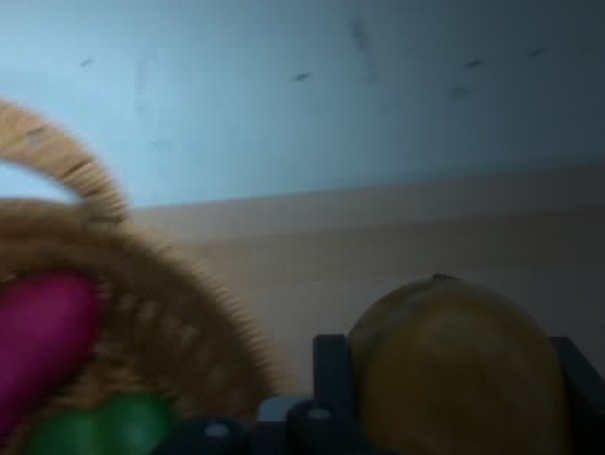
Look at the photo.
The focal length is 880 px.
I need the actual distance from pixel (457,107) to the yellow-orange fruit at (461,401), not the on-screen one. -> ~285 millimetres
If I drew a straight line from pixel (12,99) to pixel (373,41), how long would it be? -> About 185 millimetres, straight-line.
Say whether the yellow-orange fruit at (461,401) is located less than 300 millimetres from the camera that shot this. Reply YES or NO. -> YES
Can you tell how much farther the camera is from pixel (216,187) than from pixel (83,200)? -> Pixel (216,187) is farther by 100 millimetres.
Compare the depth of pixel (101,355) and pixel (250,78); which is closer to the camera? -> Pretty sure it's pixel (101,355).
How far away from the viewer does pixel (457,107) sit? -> Roughly 414 millimetres from the viewpoint.
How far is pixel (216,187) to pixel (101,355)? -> 97 millimetres
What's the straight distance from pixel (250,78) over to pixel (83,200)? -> Close to 142 millimetres.
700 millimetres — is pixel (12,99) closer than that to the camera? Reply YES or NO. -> YES
